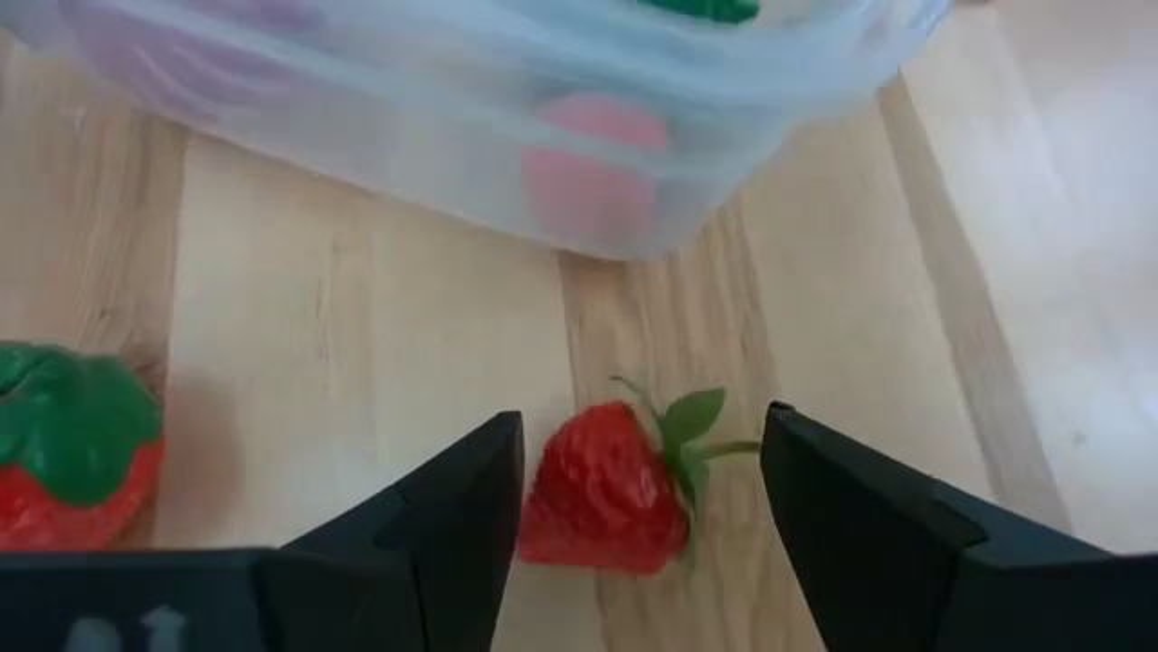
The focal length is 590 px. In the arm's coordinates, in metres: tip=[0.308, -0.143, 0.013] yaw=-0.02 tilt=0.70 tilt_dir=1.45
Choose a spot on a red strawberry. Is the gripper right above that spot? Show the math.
Red strawberry: at (607, 513)
Going straight down, the gripper lands at: (635, 438)
Offset right in the picture ≈ -0.006 m
Offset up in the picture ≈ -0.013 m
Picture right, in the arm's axes = (cos(yaw), sin(yaw)) = (cos(-0.02), sin(-0.02)) = (1.000, -0.020)
Picture up, in the arm's axes = (-sin(yaw), cos(yaw)) = (0.020, 1.000)
Move = offset right × picture right + offset up × picture up = -0.006 × (1.000, -0.020) + (-0.013) × (0.020, 1.000) = (-0.006, -0.013) m
Goal = tip + move = (0.308, -0.143) + (-0.006, -0.013) = (0.302, -0.156) m
Length of the move = √((-0.006)² + (-0.013)²) = 0.014 m
Lined up (within 0.02 m)? 0.014 < 0.02, so yes
